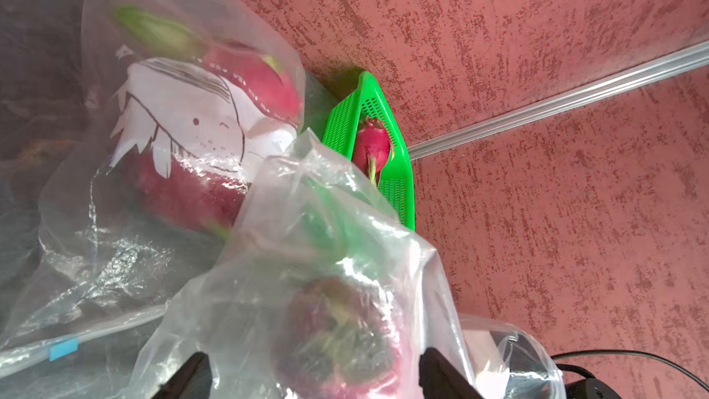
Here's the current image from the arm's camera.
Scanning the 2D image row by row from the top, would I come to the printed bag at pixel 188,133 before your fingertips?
yep
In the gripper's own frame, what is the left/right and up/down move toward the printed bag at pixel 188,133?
left: 8.5 centimetres / up: 4.5 centimetres
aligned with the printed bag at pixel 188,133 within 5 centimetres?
nope
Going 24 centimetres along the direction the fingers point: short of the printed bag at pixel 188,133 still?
nope
